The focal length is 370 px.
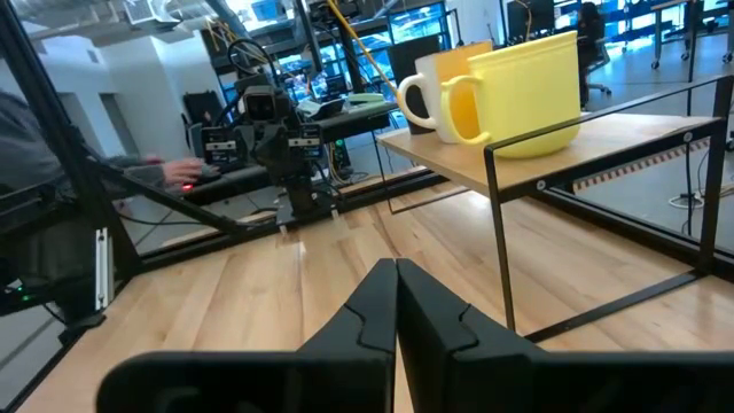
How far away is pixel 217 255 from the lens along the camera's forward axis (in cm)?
72.6

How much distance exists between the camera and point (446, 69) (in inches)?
15.91

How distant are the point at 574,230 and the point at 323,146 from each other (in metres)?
0.39

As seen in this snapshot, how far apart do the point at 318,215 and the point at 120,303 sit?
0.38m

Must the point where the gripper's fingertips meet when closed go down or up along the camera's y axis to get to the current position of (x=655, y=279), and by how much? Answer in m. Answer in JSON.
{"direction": "down", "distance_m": 0.051}

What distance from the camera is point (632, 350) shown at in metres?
0.29

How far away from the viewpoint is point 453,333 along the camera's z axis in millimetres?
65

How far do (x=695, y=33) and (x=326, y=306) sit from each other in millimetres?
4424

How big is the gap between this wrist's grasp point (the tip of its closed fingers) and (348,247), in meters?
0.51

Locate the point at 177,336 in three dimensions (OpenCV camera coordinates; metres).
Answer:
(-0.243, 0.167, 0.483)

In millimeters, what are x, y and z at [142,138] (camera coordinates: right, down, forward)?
(-2616, -840, 4389)

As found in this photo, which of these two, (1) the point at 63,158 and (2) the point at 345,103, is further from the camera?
(2) the point at 345,103

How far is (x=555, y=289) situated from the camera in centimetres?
38.5

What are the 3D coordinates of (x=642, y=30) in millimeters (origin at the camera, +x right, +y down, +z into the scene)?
(2722, -1739, 3588)

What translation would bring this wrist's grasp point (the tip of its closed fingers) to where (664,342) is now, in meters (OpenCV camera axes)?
(0.230, 0.088, 0.185)

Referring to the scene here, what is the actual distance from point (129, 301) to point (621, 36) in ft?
15.13

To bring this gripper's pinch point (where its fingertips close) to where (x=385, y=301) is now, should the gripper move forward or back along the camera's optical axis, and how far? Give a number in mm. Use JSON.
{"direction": "back", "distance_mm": 32}

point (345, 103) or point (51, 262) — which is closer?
point (51, 262)

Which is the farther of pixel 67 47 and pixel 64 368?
pixel 67 47

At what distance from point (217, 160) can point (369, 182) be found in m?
0.37

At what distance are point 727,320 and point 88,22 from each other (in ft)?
17.37

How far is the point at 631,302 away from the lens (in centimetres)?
34.1

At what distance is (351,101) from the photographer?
4.154ft

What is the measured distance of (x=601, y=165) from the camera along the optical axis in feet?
0.94

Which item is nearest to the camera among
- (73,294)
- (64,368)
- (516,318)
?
(516,318)

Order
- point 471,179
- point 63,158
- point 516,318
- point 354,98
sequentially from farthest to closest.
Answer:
point 354,98, point 63,158, point 516,318, point 471,179

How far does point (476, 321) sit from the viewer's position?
0.224 feet
